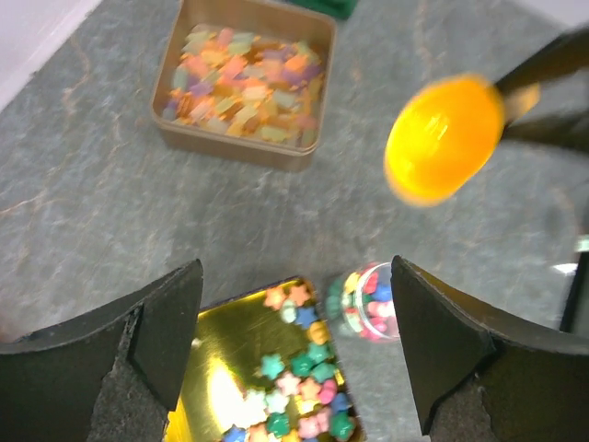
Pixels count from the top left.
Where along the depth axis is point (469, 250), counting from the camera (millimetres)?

448 millimetres.

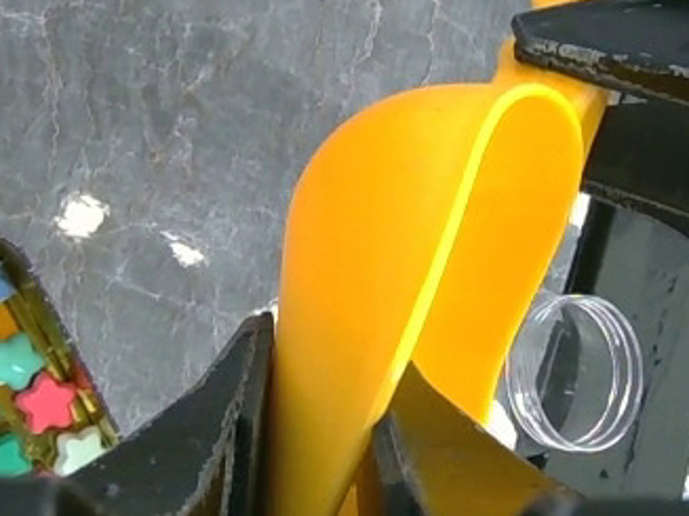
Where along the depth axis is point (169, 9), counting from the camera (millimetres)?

392 millimetres.

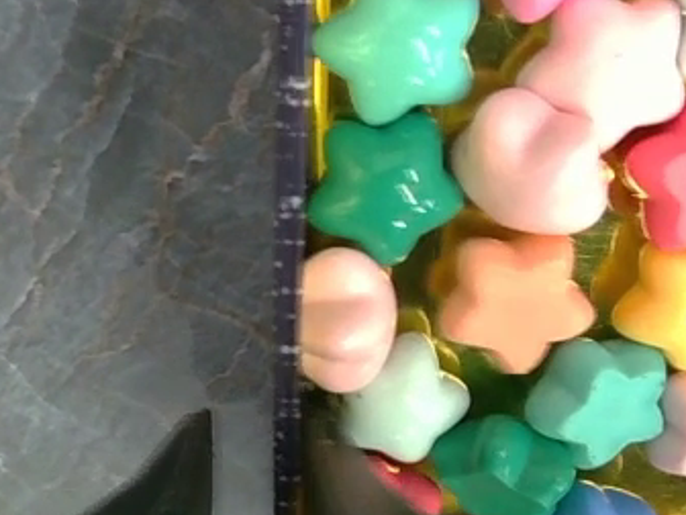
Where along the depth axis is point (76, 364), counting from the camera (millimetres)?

153 millimetres.

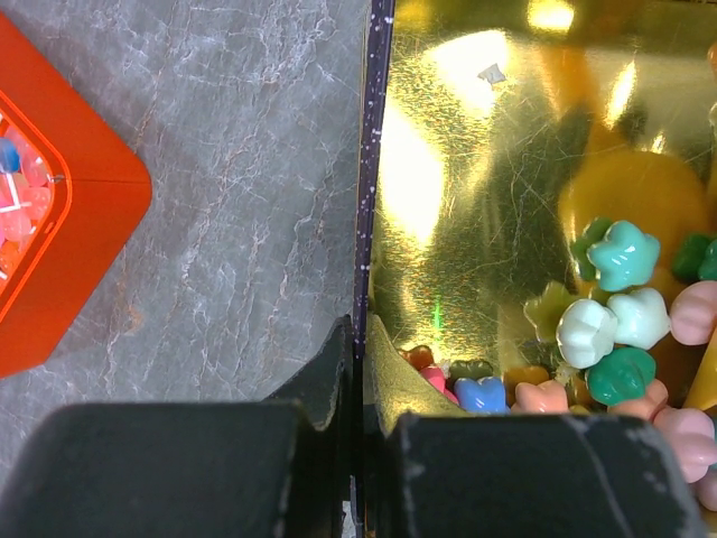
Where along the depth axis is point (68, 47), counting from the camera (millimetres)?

261 millimetres.

